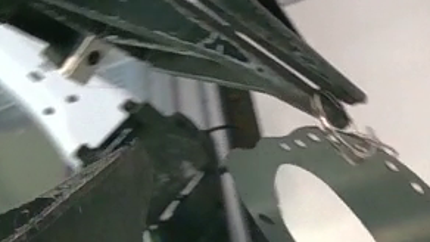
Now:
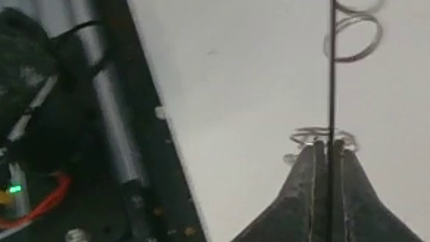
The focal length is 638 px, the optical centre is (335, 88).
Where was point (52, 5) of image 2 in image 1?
[190, 104]
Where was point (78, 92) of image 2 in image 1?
[211, 184]
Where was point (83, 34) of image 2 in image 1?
[215, 135]
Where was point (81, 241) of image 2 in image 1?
out of view
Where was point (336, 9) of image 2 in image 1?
out of view
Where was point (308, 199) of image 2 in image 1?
on the gripper
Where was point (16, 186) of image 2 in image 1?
out of view
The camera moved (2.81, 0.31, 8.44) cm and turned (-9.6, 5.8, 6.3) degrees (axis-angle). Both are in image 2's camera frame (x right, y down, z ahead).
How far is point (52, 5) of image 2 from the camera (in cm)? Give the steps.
In image 1: (190, 104)
Lens distortion: small
With the camera's turn undone = (190, 104) rotated by (9.6, -5.8, -6.3) degrees = (116, 16)
Parallax in x = 116 - 52 = 64 px
Pixels from centre = 116 - 335 = -219 px
Depth = (focal length * move right - pixels from centre * move ahead) / parallax = (638 * 2.81 - (-219) * 8.44) / 64 = (1792.78 - (-1848.36)) / 64 = 3641.14 / 64 = 56.9 cm
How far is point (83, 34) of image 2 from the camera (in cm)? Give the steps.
In image 1: (215, 135)
Lens distortion: small
With the camera's turn undone = (215, 135) rotated by (9.6, -5.8, -6.3) degrees = (147, 45)
Parallax in x = 147 - 83 = 64 px
Pixels from centre = 147 - 335 = -188 px
Depth = (focal length * move right - pixels from centre * move ahead) / parallax = (638 * 2.81 - (-188) * 8.44) / 64 = (1792.78 - (-1586.72)) / 64 = 3379.5 / 64 = 52.8 cm
